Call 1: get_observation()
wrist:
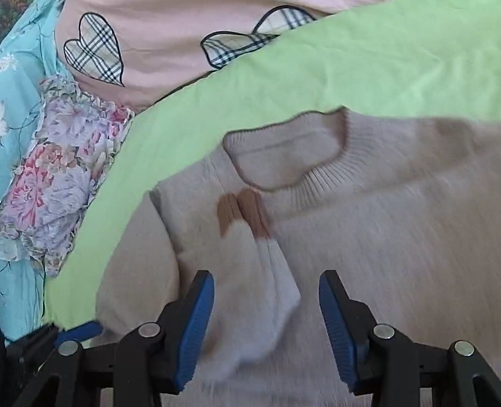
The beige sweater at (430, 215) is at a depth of 165 millimeters.
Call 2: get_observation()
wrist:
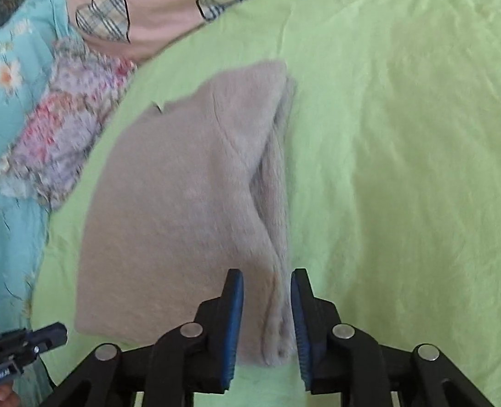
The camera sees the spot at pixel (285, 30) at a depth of 344 millimeters.
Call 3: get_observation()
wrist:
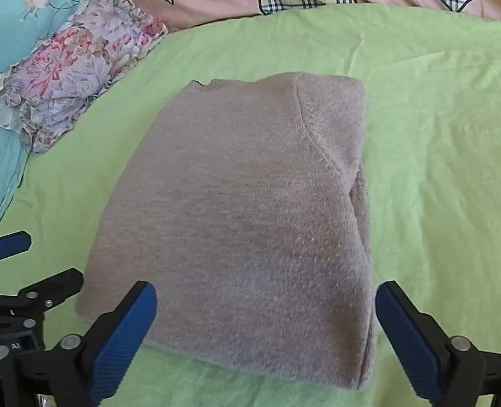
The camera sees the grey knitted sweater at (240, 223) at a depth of 180 millimeters.
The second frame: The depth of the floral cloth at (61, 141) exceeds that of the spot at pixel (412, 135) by 387 millimeters.
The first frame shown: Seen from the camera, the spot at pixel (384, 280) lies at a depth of 161 millimeters.
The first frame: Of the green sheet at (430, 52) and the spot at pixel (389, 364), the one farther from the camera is the green sheet at (430, 52).
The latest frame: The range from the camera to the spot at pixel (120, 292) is 188 millimeters.
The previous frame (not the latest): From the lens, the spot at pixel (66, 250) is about 435 millimeters away.
